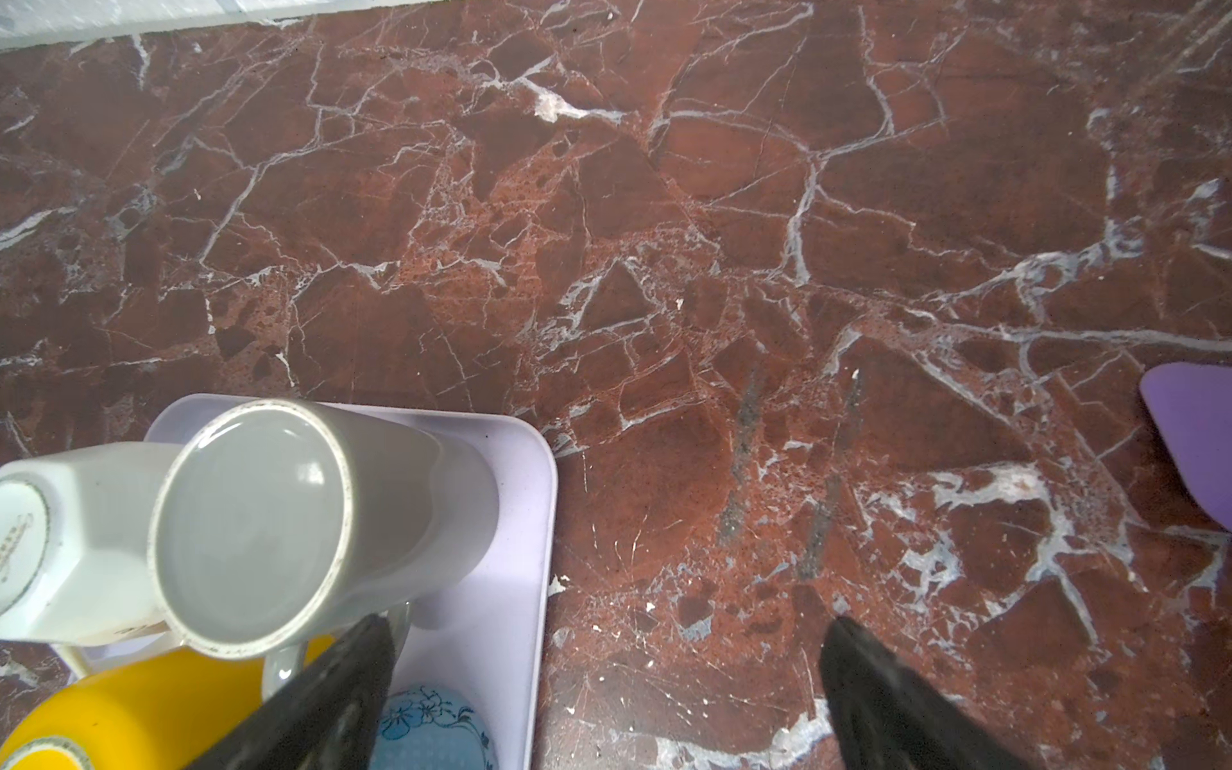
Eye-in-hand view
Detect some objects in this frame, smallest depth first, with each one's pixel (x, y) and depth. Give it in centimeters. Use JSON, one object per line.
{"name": "white ceramic cup", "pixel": [281, 524], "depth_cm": 14.0}
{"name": "yellow mug", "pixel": [162, 712], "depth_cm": 15.8}
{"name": "blue patterned cup", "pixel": [422, 727], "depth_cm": 19.2}
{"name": "light purple plastic tray", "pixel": [480, 638], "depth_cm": 22.9}

